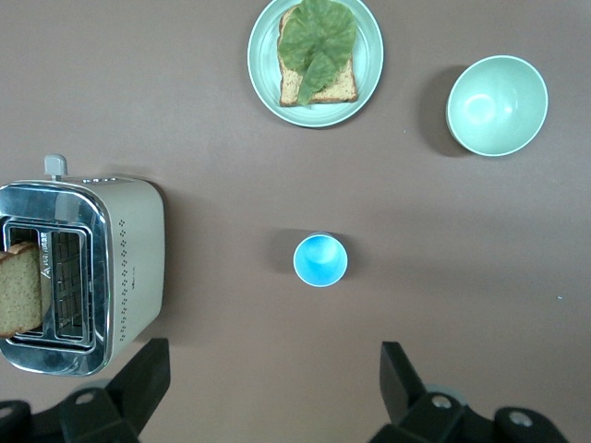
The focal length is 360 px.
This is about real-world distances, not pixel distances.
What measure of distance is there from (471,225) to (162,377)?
0.549m

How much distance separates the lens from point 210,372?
0.644m

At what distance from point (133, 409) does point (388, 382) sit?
0.091m

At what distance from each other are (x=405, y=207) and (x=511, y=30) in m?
0.299

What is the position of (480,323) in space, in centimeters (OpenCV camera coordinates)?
(30.8, 16.6, 60.1)

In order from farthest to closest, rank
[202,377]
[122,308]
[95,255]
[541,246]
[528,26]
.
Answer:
[202,377]
[541,246]
[528,26]
[122,308]
[95,255]

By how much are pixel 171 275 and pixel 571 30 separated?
2.385 feet

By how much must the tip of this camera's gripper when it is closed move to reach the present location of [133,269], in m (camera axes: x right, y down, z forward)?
(-0.216, -0.001, 0.325)

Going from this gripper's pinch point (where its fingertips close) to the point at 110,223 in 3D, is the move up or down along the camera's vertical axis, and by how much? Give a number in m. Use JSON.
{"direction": "up", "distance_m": 0.064}

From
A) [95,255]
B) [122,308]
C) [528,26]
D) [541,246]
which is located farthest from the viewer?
[541,246]

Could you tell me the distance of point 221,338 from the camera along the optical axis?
63.2 centimetres

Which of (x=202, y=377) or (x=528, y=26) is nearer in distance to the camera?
(x=528, y=26)

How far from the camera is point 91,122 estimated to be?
1.898 ft

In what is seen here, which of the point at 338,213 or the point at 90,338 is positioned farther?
the point at 338,213

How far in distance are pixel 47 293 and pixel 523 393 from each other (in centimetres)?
75.8

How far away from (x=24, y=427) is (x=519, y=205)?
0.640 metres

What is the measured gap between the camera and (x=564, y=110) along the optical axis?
0.538 metres

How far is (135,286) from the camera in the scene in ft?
1.641

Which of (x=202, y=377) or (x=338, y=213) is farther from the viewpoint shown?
(x=202, y=377)

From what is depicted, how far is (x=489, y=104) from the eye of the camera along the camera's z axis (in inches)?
20.95

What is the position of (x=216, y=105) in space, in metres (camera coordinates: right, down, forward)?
(-0.129, -0.189, 0.564)

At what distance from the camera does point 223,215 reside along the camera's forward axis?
1.949 ft

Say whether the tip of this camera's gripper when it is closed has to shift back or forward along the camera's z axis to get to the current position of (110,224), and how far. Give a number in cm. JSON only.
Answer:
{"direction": "forward", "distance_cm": 26.7}

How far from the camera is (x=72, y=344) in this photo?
1.501 feet

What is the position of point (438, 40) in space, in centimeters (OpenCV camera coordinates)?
(20.9, -27.8, 53.2)

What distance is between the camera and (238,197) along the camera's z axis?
0.588 meters

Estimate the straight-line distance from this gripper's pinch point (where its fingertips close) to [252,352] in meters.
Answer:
0.501
